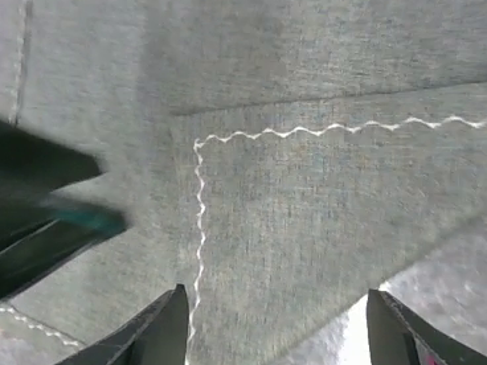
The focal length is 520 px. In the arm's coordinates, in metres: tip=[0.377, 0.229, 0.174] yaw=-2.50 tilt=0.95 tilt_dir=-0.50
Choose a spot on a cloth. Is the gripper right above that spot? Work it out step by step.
Cloth: pixel (307, 90)
Going straight down, the gripper lands at: (423, 258)
Offset right in the image ~ -0.070 m
Offset up in the image ~ 0.101 m
Image right, in the arm's axes = (cos(yaw), sin(yaw)) = (cos(-2.50), sin(-2.50)) = (-0.801, -0.598)
Image up, in the arm's axes = (-sin(yaw), cos(yaw)) = (0.598, -0.801)
Move = offset right * image right + offset up * image up = -0.070 * (-0.801, -0.598) + 0.101 * (0.598, -0.801) = (0.116, -0.039) m
Goal = tip + move = (0.377, 0.229) + (0.116, -0.039) = (0.493, 0.190) m
Distance to move = sqrt(0.116**2 + (-0.039)**2) = 0.122 m
Lined up (within 0.02 m)? 0.122 >= 0.02, so no
